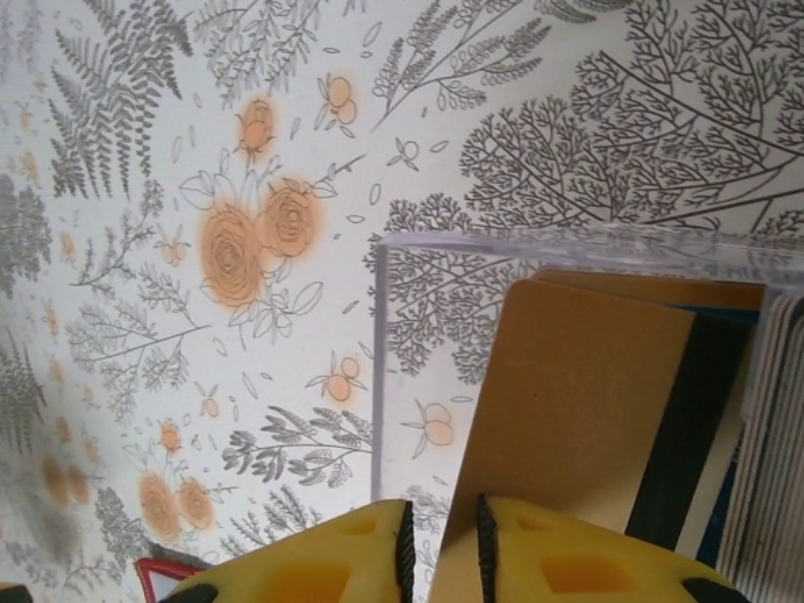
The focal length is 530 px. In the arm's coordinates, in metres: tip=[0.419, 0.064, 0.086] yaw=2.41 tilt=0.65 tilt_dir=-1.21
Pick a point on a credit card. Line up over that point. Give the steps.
Credit card: at (585, 402)
Spot straight below the gripper: (454, 514)
Gap right in the image ≈ 0.020 m
Gap up in the image ≈ 0.021 m
Image right, in the arm's axes = (cos(yaw), sin(yaw)) = (cos(2.41), sin(2.41)) = (-0.744, 0.668)
Image up, in the arm's axes = (-sin(yaw), cos(yaw)) = (-0.668, -0.744)
Move = gap right × image right + gap up × image up = 0.020 × (-0.744, 0.668) + 0.021 × (-0.668, -0.744) = (-0.029, -0.002) m
New position = tip + move = (0.419, 0.064) + (-0.029, -0.002) = (0.390, 0.062) m
Length of the move = √((-0.029)² + (-0.002)²) = 0.029 m
Already lined up (within 0.02 m)? 0.029 ≥ 0.02, so no
